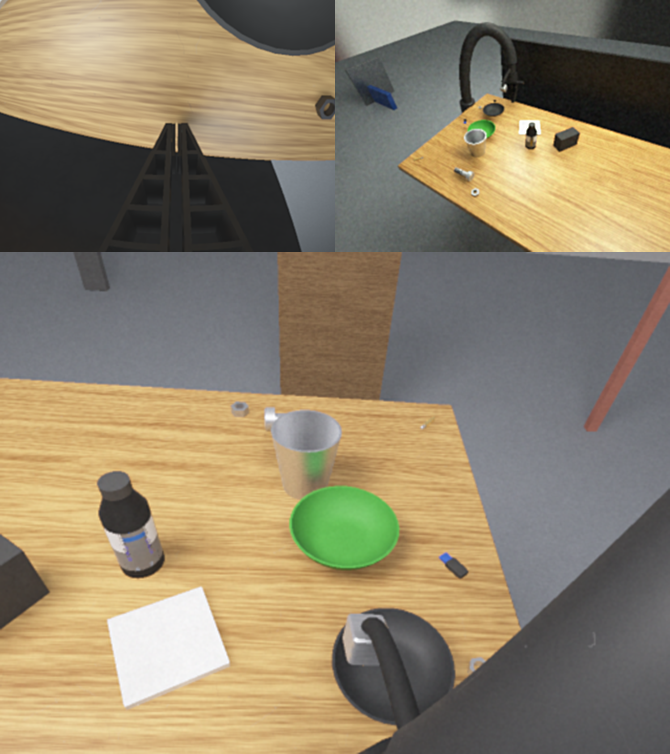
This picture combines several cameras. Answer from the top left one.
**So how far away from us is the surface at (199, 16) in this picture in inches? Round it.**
4 in

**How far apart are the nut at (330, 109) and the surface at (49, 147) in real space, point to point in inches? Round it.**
21 in

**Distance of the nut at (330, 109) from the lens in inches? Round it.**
5 in

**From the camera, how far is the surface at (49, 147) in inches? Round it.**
17 in

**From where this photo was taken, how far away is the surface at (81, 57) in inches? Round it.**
5 in

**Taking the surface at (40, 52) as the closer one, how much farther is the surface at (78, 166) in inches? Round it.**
10 in

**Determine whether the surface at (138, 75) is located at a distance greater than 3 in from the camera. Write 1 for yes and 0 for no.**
1

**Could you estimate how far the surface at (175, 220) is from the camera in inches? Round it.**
12 in

